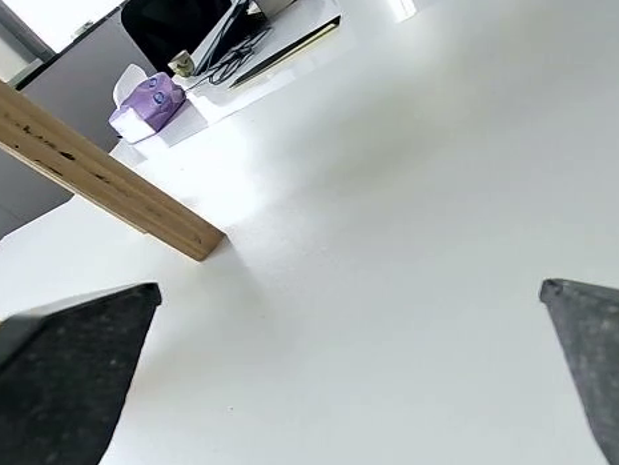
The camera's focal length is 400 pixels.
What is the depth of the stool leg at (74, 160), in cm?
26.9
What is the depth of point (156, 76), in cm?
75.0
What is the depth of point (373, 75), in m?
0.414
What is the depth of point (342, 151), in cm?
35.1
